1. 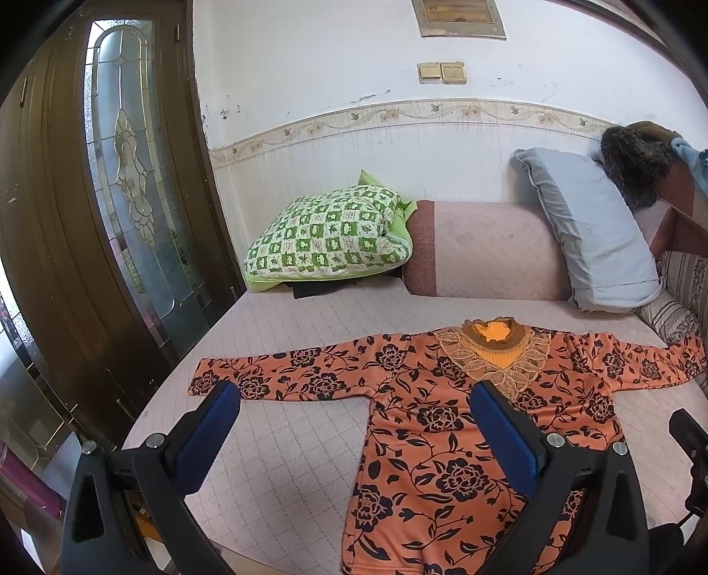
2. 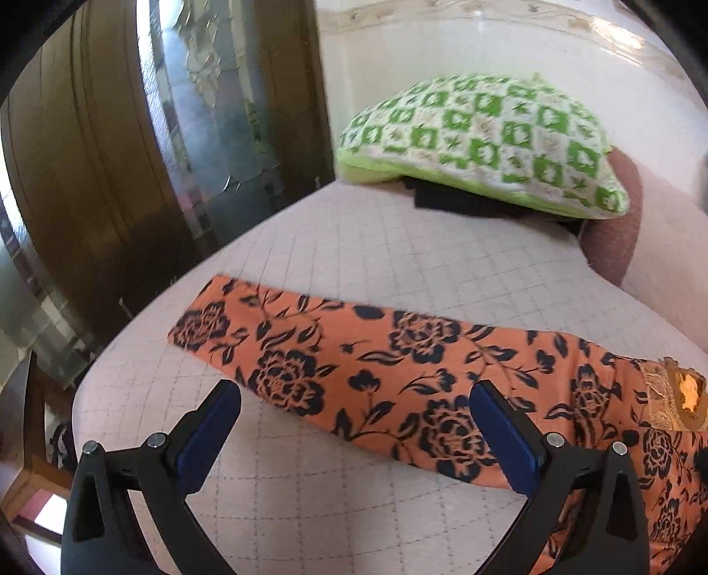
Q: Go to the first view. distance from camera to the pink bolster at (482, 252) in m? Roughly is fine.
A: approximately 0.69 meters
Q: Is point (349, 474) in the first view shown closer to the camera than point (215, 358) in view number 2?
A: no
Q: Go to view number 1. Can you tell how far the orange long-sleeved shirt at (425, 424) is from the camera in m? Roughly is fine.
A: approximately 0.39 meters
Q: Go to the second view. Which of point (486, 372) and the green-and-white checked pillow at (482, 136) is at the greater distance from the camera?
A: the green-and-white checked pillow at (482, 136)
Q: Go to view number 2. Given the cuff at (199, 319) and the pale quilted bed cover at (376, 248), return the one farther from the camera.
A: the pale quilted bed cover
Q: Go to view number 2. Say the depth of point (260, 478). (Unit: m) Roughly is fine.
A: approximately 0.17 meters
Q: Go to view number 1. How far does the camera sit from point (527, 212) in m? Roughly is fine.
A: approximately 0.71 meters
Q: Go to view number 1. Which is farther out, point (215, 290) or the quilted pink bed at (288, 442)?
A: point (215, 290)
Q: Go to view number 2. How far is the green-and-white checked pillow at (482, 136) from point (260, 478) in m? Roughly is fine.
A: approximately 0.46 meters
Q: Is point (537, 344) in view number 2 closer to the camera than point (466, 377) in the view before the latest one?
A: yes
